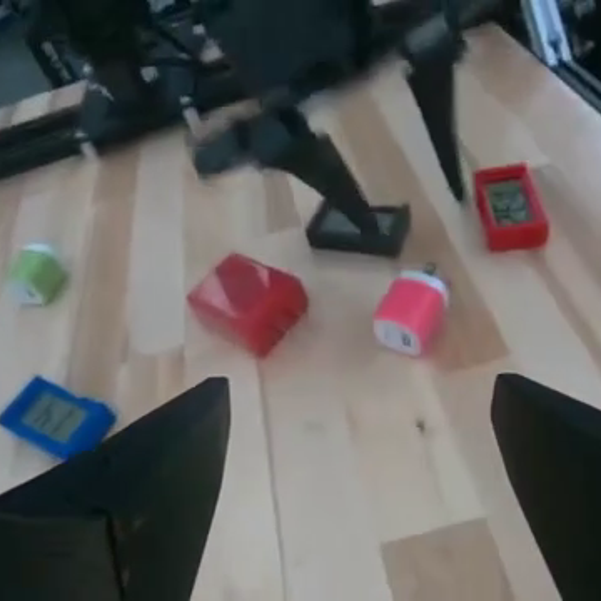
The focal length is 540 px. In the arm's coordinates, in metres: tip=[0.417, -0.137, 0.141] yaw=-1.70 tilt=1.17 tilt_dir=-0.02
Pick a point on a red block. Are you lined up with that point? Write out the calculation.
Red block: at (247, 306)
Going straight down, the gripper lands: below the picture
Offset right in the picture ≈ -0.081 m
Offset up in the picture ≈ 0.160 m
Picture right, in the arm's axes = (cos(yaw), sin(yaw)) = (cos(-1.70), sin(-1.70)) = (-0.129, -0.992)
Picture up, in the arm's axes = (-sin(yaw), cos(yaw)) = (0.992, -0.129)
Move = offset right · picture right + offset up · picture up = -0.081 · (-0.129, -0.992) + 0.160 · (0.992, -0.129) = (0.169, 0.060) m
Goal = tip + move = (0.417, -0.137) + (0.169, 0.060) = (0.586, -0.077) m
Distance to move = √(0.169² + 0.060²) = 0.179 m
Lined up (within 0.02 m)? 0.179 ≥ 0.02, so no
